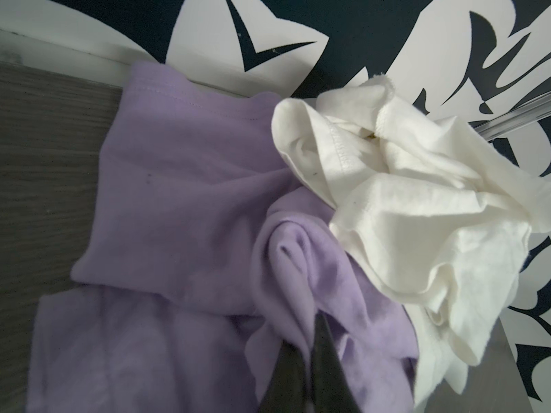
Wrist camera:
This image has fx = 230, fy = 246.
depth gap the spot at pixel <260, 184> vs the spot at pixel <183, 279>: 2.1 centimetres
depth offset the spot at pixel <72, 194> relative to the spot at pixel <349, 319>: 2.2 centimetres
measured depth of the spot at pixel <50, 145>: 13.2 centimetres
